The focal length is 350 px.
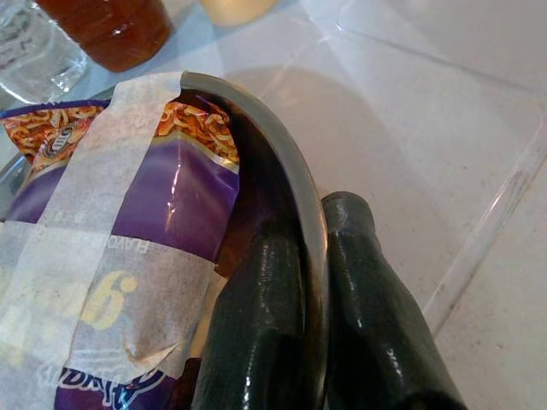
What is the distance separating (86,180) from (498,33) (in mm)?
150

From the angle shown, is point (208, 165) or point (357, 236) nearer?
point (357, 236)

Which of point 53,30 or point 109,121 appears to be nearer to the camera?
point 109,121

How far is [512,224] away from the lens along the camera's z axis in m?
0.096

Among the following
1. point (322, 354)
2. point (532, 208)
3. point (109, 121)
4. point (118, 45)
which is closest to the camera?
point (322, 354)

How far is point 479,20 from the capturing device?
0.130 metres

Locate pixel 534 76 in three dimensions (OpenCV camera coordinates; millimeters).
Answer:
(84, -40, 111)

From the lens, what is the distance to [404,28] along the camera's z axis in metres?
0.143

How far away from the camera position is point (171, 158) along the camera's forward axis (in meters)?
0.103

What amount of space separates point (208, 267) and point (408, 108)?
3.52 inches

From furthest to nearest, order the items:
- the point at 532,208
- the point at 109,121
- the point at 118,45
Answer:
the point at 118,45, the point at 109,121, the point at 532,208

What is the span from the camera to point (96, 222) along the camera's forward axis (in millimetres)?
99

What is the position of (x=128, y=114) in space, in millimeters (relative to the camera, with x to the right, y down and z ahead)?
(-49, -29, 116)

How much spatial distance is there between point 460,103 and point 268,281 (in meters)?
0.096

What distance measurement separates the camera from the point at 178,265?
92 millimetres

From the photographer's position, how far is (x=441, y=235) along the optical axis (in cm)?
10.0

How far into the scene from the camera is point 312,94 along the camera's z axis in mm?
147

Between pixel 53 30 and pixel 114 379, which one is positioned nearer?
pixel 114 379

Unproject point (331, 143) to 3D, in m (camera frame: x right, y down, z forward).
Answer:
(0.021, -0.022, 0.131)

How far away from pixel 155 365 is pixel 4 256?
0.066m

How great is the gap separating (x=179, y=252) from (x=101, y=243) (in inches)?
0.89

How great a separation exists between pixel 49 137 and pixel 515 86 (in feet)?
0.523

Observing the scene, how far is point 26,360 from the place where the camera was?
3.49 inches
